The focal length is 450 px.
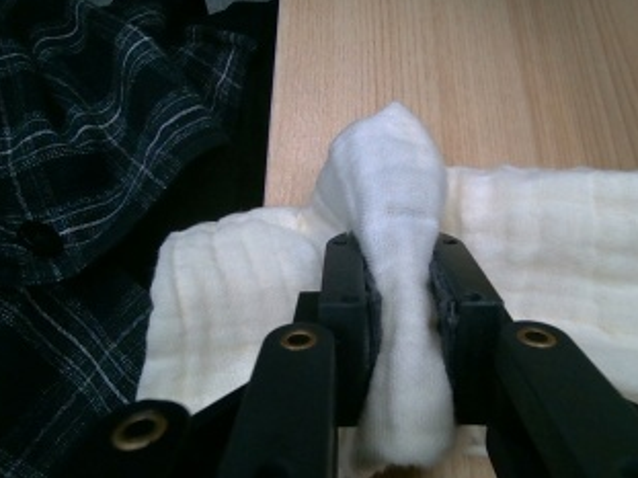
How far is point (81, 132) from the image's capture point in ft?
0.666

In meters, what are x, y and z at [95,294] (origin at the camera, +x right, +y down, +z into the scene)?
(-0.090, 0.023, 0.189)

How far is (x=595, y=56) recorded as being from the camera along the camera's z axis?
0.134 m

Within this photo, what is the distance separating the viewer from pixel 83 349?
7.31 inches

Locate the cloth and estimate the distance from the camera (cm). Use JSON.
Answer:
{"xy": [618, 257], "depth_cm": 8.3}

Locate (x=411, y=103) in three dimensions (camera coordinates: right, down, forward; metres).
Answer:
(0.030, -0.043, 0.141)

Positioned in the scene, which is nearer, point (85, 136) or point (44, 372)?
point (44, 372)

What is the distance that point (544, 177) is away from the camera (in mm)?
91

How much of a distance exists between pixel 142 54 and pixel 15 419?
0.163 meters

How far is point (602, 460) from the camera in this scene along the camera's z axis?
0.041m

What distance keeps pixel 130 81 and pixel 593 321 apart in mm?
211

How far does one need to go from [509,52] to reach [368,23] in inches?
1.97

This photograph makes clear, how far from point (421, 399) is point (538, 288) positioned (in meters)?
0.036

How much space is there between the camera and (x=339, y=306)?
0.069 meters

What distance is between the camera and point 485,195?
0.305 ft

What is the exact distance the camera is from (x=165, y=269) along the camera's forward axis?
9.8 cm

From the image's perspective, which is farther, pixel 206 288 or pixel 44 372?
pixel 44 372

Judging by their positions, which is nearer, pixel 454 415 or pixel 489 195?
pixel 454 415
